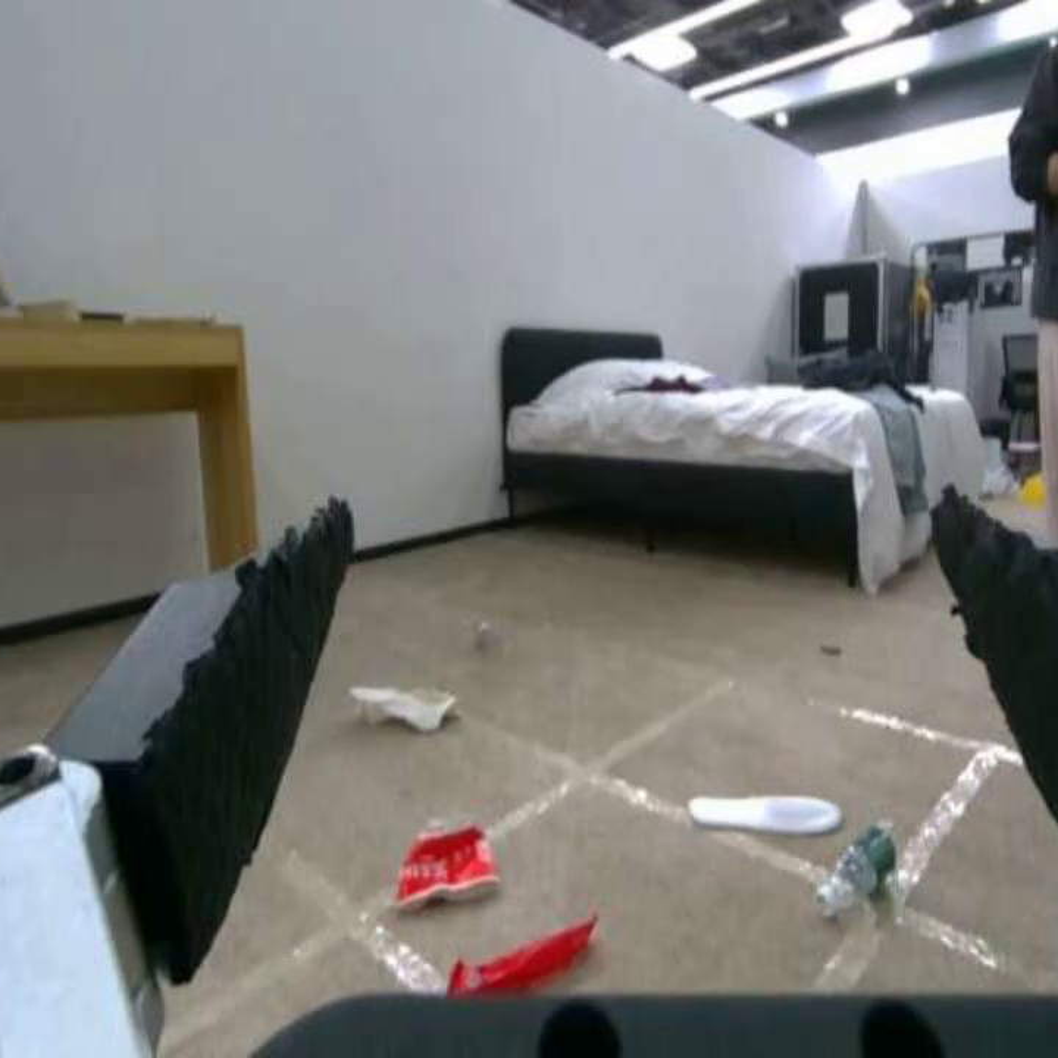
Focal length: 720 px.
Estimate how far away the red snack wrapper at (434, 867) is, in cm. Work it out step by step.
Real size ≈ 15.1 cm
Endpoints: (399, 874), (493, 857)
Apparent size = √((493 − 399)² + (874 − 857)²) = 96 px
Depth = focal length × real size ÷ apparent size = 720 × 15.1 ÷ 96 = 113.2 cm
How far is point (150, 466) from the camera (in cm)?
266.7
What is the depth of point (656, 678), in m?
1.951
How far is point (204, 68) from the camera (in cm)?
272.0
